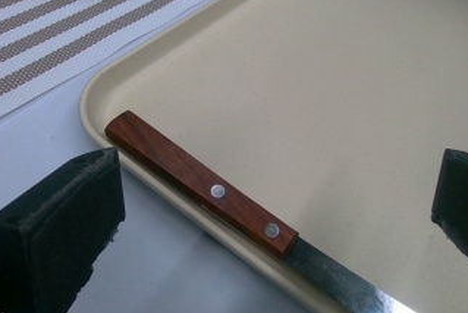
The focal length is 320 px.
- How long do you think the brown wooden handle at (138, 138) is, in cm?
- 9.7 cm
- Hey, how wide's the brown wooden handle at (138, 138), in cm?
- 1.4 cm
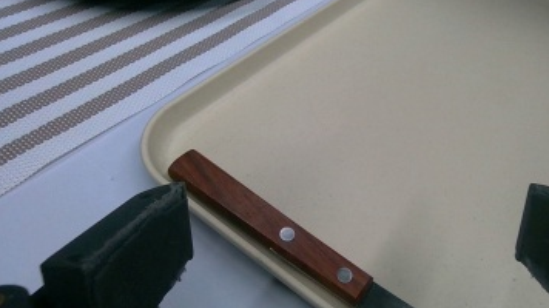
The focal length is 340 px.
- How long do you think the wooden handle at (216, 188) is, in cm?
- 9.7 cm
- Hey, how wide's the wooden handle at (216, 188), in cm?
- 1.4 cm
